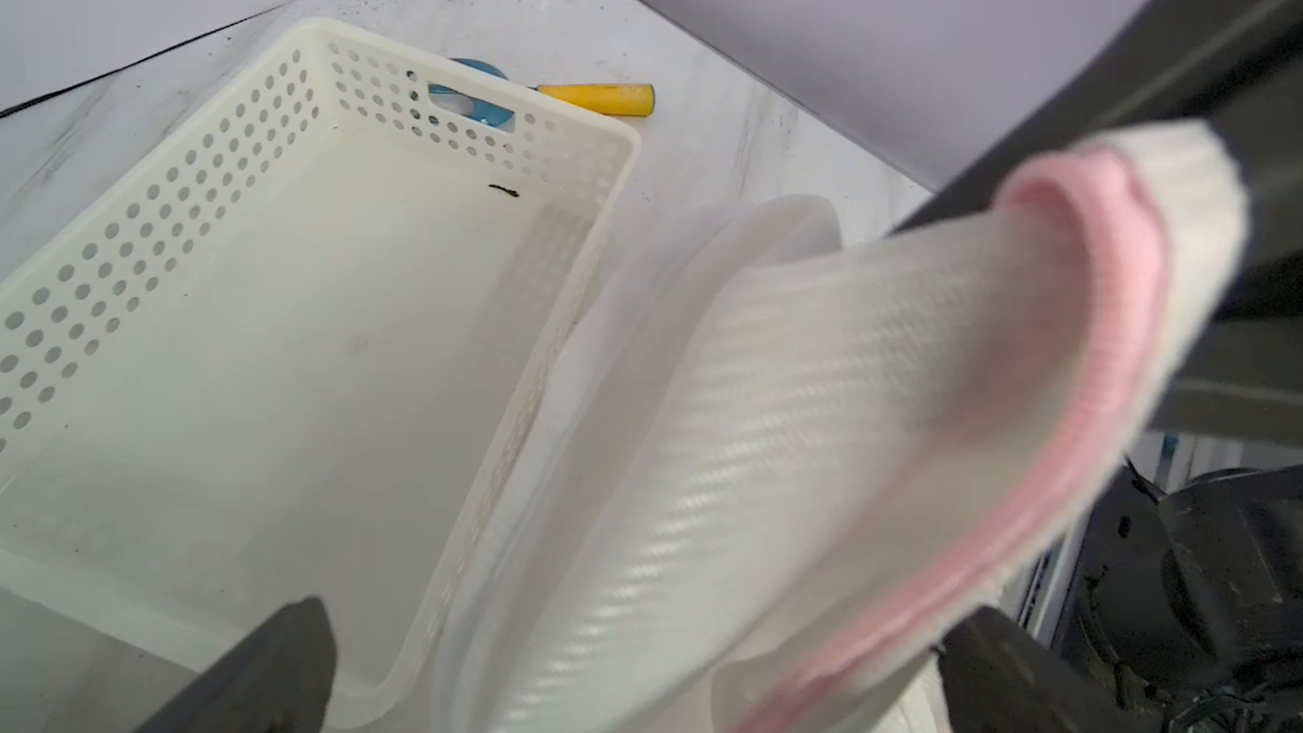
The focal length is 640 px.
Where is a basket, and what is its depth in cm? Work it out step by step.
Location: (216, 424)
Edge pixels: (87, 624), (346, 24)
Apparent span = √((346 − 87)² + (624 − 24)²) = 654 px
Physical span ≈ 35.2 cm
Distance = focal length × physical span / apparent span = 640 × 35.2 / 654 = 34.4 cm
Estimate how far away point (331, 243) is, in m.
0.44
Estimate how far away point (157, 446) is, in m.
0.35
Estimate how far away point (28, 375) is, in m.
0.32
